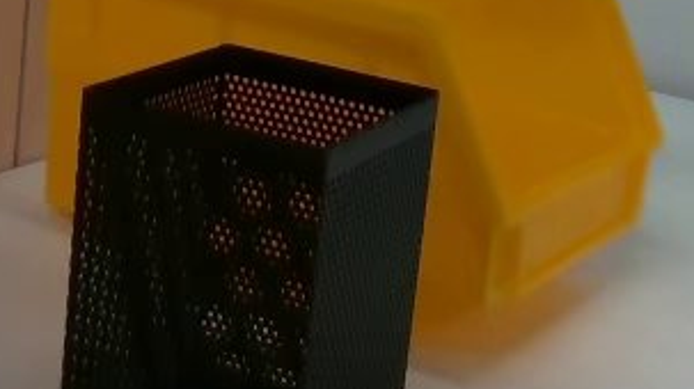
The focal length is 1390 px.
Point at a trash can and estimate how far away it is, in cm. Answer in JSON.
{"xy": [344, 46], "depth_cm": 46.6}
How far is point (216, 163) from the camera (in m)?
0.340
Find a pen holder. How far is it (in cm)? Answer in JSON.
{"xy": [246, 300], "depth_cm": 34.4}
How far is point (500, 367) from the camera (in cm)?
47.7
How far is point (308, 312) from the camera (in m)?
0.337
